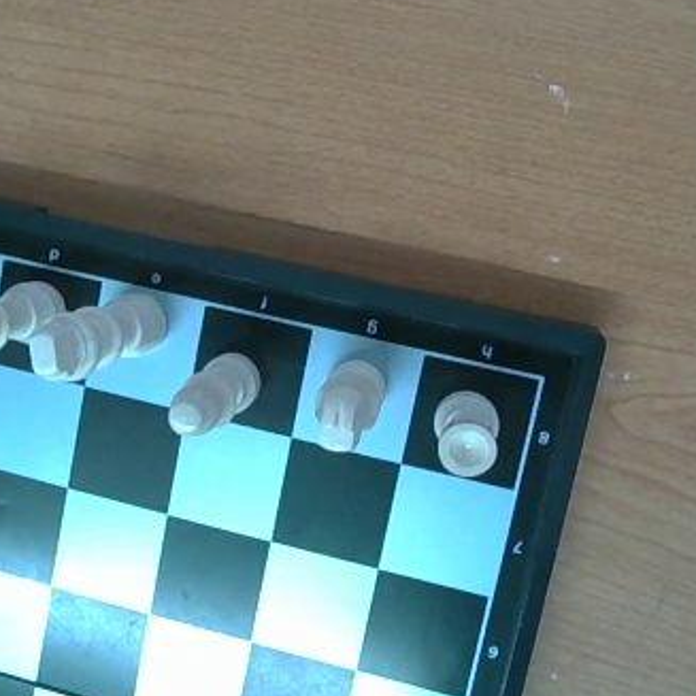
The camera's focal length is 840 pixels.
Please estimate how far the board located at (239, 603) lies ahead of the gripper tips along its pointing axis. approximately 4.1 inches
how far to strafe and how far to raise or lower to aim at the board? left: 1.3 inches and down: 4.7 inches
